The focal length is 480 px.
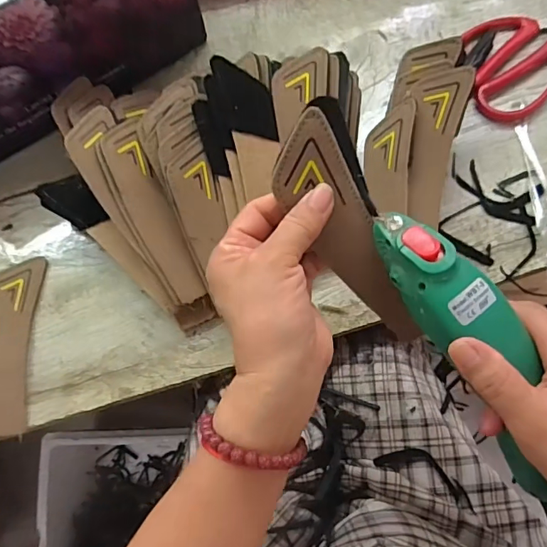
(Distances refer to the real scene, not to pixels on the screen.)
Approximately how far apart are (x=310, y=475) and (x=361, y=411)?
0.235 feet

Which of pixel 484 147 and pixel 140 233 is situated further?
pixel 484 147

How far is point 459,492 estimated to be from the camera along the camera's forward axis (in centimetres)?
37.1

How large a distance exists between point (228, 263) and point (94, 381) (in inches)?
8.51

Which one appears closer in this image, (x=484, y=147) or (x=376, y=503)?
(x=376, y=503)

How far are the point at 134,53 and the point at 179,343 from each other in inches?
10.58

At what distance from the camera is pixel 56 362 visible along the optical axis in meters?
0.428

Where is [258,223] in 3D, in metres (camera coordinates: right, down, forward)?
(-0.007, -0.027, 0.292)

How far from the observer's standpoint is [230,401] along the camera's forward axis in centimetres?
25.0

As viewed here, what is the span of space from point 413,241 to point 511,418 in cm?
10.6

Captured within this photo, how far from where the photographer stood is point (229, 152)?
0.405 m

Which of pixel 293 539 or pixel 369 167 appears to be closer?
pixel 293 539

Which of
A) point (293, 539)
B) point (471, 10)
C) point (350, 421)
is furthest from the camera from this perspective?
point (471, 10)

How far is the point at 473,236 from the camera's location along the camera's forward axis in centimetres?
42.0

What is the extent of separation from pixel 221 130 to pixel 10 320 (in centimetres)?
24.7

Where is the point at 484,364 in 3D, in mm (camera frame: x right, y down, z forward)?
(108, 47, 231)

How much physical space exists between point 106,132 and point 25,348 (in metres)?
0.198

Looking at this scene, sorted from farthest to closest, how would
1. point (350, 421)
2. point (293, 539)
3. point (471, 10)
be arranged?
point (471, 10) → point (350, 421) → point (293, 539)

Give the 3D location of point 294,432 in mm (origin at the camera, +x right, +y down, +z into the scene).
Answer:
(13, 92, 262)

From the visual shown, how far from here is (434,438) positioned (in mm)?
386

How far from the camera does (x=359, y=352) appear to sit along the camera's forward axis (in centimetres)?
42.3

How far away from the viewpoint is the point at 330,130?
0.897 feet

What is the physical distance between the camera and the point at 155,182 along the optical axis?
1.386 ft
